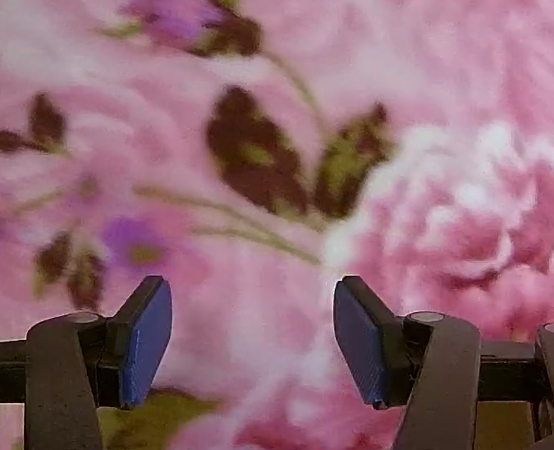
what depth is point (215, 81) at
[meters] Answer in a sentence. The distance between the lens and point (215, 81) is 0.206 m.
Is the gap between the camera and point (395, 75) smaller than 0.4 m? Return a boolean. true
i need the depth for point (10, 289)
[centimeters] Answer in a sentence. The distance from the camera to point (10, 289) is 19.2 cm.
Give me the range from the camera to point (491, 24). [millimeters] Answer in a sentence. The z-distance from the camera to point (491, 24) is 226 mm.
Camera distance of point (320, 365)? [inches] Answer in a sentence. Point (320, 365) sits 8.3 in from the camera.
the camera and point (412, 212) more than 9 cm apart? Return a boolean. true
